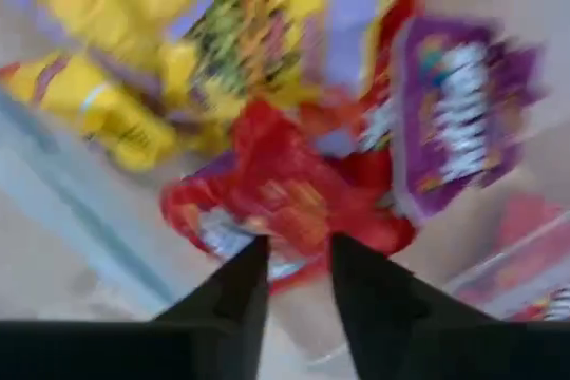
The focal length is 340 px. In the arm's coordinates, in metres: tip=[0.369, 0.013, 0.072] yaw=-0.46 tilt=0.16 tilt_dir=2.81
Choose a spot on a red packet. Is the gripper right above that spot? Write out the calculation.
Red packet: pixel (273, 195)
Going straight down, the gripper lands at: (309, 217)
Gap right in the picture ≈ -0.014 m
Gap up in the picture ≈ 0.009 m
Picture right, in the arm's axes = (cos(yaw), sin(yaw)) = (cos(-0.46), sin(-0.46)) = (0.896, -0.444)
Picture up, in the arm's axes = (-sin(yaw), cos(yaw)) = (0.444, 0.896)
Move = gap right * picture right + gap up * picture up = -0.014 * (0.896, -0.444) + 0.009 * (0.444, 0.896) = (-0.009, 0.014) m
Goal = tip + move = (0.369, 0.013) + (-0.009, 0.014) = (0.360, 0.027) m
Distance to move = sqrt((-0.009)^2 + 0.014^2) = 0.017 m
Lined up (within 0.02 m)? 0.017 < 0.02, so yes
